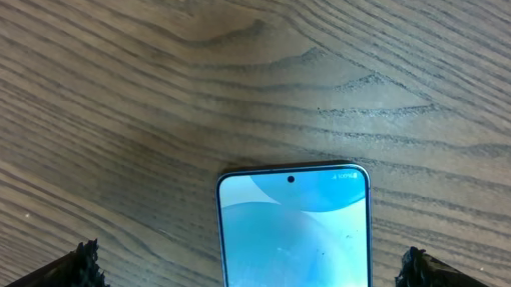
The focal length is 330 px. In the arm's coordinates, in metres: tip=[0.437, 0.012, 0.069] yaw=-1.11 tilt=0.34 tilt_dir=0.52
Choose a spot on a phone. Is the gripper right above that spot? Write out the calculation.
Phone: pixel (294, 208)
Where the gripper would land: (254, 204)
Error right in the image: about 0.021 m
Error up in the image: about -0.001 m
Image right, in the arm's axes = (cos(yaw), sin(yaw)) = (cos(-1.11), sin(-1.11)) = (0.445, -0.896)
Image up, in the arm's axes = (-sin(yaw), cos(yaw)) = (0.896, 0.445)
Move = error right * image right + error up * image up = 0.021 * (0.445, -0.896) + (-0.001) * (0.896, 0.445) = (0.008, -0.019) m
New position = tip + move = (0.437, 0.012) + (0.008, -0.019) = (0.445, -0.007) m
Distance to move = sqrt(0.008^2 + (-0.019)^2) = 0.021 m
Lined up (within 0.02 m)? 0.021 >= 0.02, so no
